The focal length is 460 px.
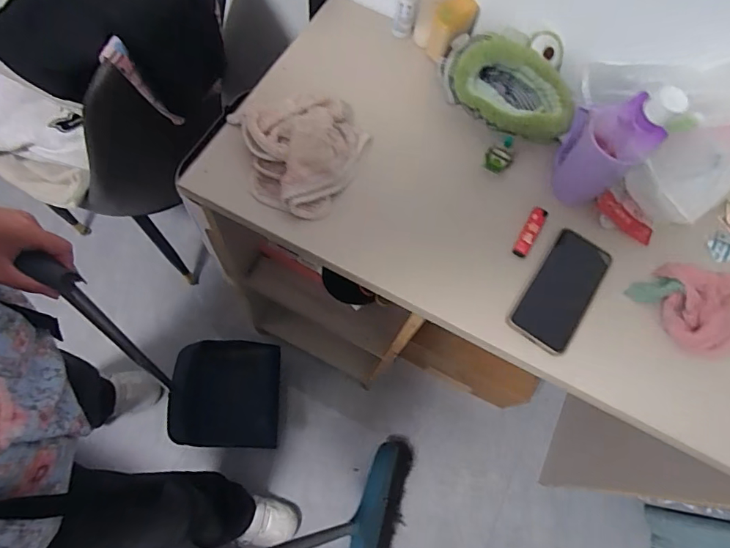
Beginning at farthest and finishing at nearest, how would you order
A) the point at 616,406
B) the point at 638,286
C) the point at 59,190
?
1. the point at 59,190
2. the point at 638,286
3. the point at 616,406

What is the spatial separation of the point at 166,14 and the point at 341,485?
3.381 feet

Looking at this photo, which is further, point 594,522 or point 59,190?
point 594,522

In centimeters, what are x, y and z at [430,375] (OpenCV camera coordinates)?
(17.8, 27.5, 124.0)

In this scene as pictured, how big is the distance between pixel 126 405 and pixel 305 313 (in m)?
0.591

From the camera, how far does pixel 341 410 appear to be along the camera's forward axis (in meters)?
1.212

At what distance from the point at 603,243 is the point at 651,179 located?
0.310 ft

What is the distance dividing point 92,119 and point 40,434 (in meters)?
0.502

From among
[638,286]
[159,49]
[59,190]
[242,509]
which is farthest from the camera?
[242,509]

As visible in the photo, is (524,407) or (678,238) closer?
(678,238)

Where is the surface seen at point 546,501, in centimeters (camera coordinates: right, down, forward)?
(46.2, 58.0, 116.5)

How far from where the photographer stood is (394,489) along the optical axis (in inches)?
43.60

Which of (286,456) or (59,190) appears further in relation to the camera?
(286,456)

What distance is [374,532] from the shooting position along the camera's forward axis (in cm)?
109.1

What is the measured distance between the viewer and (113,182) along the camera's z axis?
2.760 ft

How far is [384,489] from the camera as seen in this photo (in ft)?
3.640

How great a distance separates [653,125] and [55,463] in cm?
72.7

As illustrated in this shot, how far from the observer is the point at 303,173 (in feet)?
1.816

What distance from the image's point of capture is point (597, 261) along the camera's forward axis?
0.584 m

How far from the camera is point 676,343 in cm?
55.7

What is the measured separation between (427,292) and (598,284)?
0.703 feet

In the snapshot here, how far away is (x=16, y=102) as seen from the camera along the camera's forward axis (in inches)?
31.77

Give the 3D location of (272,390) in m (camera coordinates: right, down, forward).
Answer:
(-0.214, 0.269, 1.055)
